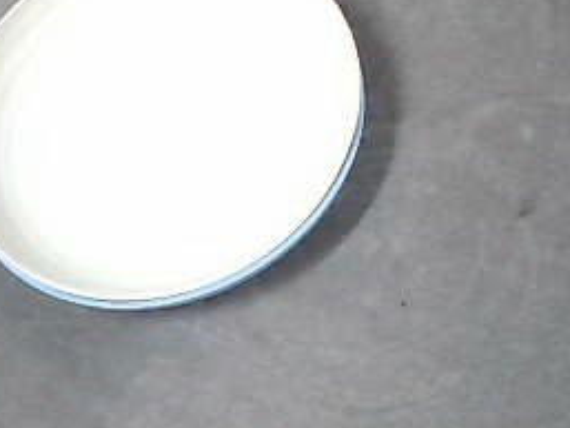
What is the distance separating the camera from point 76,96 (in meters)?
0.521

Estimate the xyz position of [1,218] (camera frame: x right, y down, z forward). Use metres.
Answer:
(-0.138, 0.002, 0.477)

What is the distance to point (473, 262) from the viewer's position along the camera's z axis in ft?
1.461

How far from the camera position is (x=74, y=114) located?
1.693ft

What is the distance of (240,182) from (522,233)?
12.8 centimetres

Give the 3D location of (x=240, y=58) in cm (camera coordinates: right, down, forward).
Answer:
(-2.3, -7.8, 51.2)

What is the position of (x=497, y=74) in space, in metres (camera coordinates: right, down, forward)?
(0.099, -0.065, 0.495)

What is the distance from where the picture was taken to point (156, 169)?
19.28 inches

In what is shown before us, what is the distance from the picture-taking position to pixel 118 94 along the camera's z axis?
0.518 metres

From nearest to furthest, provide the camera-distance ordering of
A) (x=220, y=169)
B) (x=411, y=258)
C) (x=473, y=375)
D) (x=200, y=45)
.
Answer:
(x=473, y=375), (x=411, y=258), (x=220, y=169), (x=200, y=45)

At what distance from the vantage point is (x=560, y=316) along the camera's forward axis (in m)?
0.427

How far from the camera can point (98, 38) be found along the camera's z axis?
53.8 centimetres

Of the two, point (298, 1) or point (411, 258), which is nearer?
point (411, 258)

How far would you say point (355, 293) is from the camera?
1.466 feet

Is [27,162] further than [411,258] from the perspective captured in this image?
Yes

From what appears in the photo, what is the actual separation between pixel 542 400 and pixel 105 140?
0.794 ft

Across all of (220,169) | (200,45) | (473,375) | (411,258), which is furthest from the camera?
(200,45)

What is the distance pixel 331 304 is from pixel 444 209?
67 mm

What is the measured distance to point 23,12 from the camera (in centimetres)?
53.9

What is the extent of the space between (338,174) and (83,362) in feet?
0.475

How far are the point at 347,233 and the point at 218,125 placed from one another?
3.41 inches

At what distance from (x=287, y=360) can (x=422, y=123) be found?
13.4cm

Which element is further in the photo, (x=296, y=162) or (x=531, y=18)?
(x=531, y=18)
